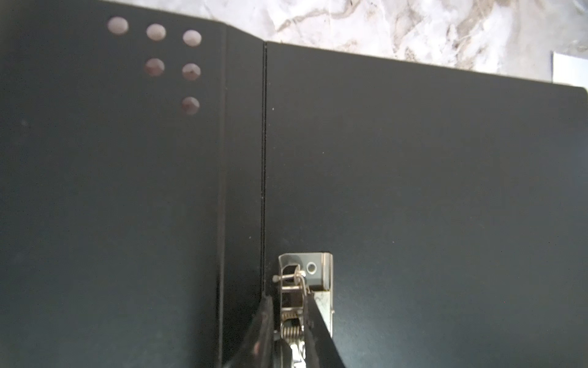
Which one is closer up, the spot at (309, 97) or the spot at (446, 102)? Of the spot at (446, 102) and the spot at (309, 97), the one nearer the lens is the spot at (309, 97).
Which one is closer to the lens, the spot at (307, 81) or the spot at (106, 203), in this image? In this photo, of the spot at (307, 81) and the spot at (106, 203), the one closer to the camera is the spot at (106, 203).
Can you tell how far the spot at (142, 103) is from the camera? The camera depth at the spot at (142, 103) is 0.091 m.
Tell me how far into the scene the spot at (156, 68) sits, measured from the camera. The distance between the lens and the spot at (156, 68) is 0.092 m.
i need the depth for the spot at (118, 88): From where the picture was taken, the spot at (118, 88) is about 0.089 m away.
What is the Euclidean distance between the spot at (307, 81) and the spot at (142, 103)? Taking depth into account, the spot at (307, 81) and the spot at (142, 103) are 0.078 m apart.
